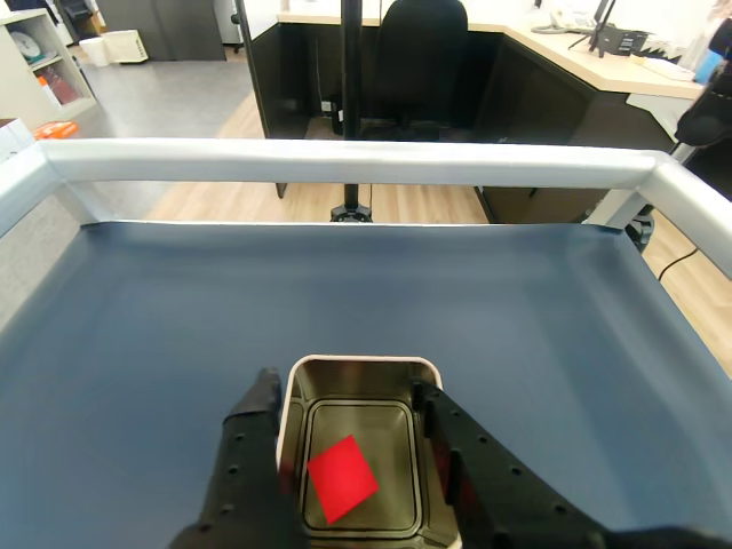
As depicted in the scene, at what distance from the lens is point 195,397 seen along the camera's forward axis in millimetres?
234

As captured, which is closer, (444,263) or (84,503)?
(84,503)

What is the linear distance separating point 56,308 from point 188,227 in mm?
149

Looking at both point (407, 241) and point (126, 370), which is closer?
point (126, 370)

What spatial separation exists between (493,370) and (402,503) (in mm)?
130

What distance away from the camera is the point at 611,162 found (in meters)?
0.30

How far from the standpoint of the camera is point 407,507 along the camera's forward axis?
0.608 feet

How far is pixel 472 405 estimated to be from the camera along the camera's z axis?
0.23 metres

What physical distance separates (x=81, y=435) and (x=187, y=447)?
0.09 metres

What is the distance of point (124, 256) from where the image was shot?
319 mm

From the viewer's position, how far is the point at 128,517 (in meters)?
0.19

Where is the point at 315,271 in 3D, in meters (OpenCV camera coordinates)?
(-0.048, -0.003, 0.311)

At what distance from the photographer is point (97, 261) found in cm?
31.4

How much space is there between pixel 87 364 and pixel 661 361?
20.61 inches

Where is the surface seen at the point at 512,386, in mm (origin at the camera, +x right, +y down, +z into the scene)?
(134, 97, 243)

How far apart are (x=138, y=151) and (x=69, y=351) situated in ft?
0.65

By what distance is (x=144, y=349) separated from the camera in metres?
0.26

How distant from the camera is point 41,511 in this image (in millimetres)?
187

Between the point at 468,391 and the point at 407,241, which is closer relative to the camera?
the point at 468,391

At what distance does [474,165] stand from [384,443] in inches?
10.76

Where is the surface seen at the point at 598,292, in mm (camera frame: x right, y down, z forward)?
(259, 19, 302)
